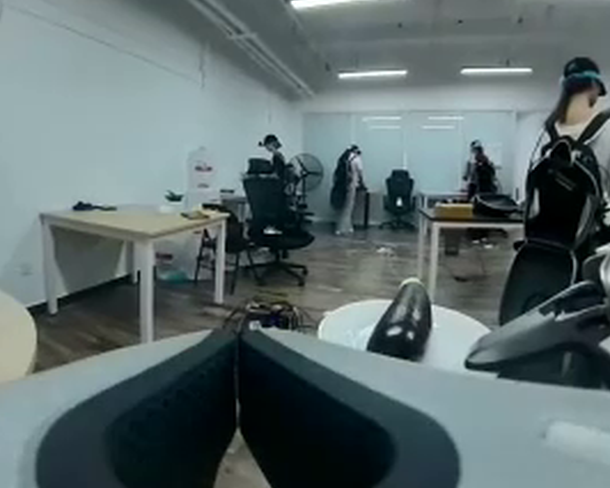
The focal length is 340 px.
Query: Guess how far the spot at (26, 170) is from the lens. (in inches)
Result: ~70.8 in
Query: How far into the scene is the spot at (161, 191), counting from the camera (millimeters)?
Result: ~3343 mm
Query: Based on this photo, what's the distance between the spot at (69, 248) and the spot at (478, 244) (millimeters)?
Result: ~5536 mm
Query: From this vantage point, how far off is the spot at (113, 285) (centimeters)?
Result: ~282.3 cm
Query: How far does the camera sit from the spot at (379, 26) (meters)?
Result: ~5.480 m
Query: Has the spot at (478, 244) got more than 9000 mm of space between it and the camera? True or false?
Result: false
